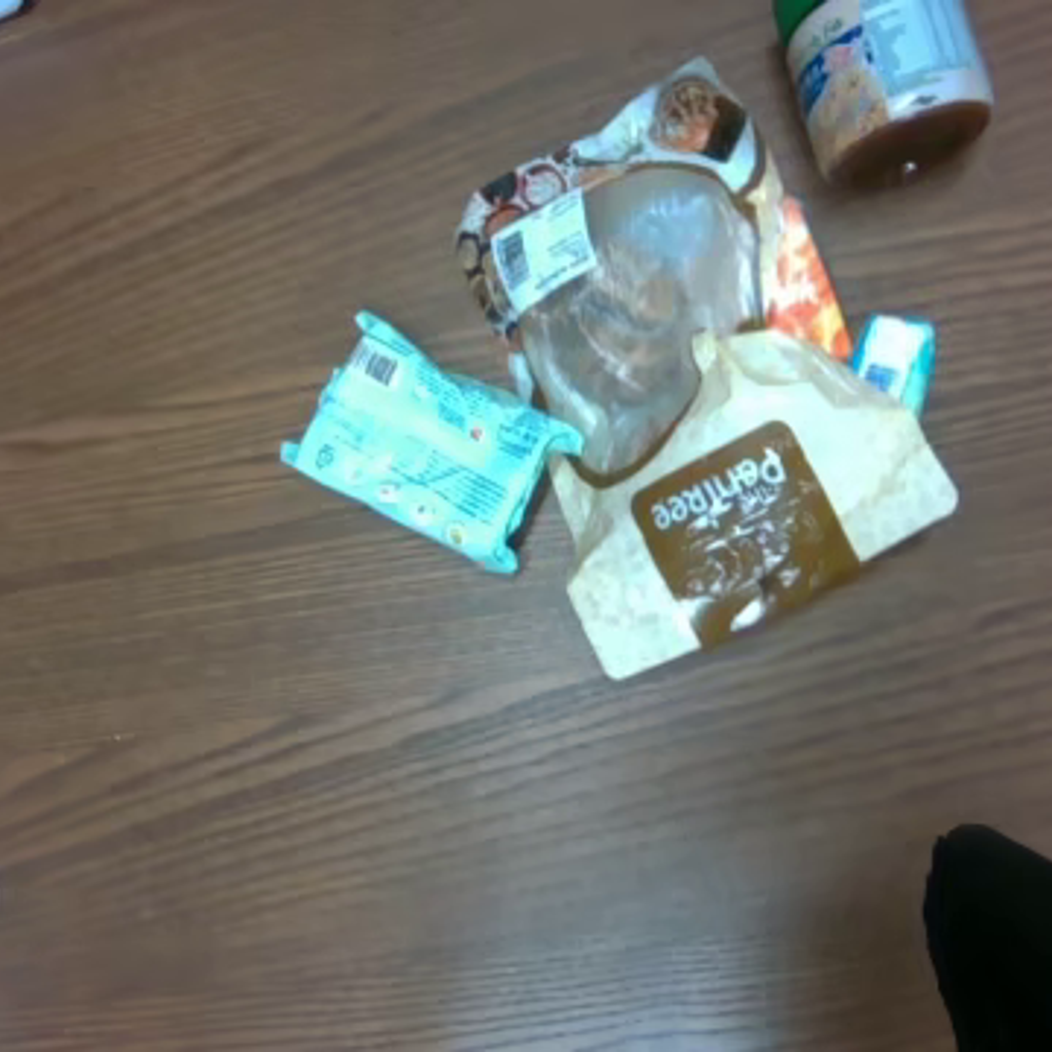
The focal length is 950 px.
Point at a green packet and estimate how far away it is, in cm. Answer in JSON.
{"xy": [431, 442], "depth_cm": 41.6}
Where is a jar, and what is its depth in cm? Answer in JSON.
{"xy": [889, 77], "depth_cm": 35.0}
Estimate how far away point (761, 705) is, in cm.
40.3
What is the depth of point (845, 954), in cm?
38.7
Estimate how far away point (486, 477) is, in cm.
40.7
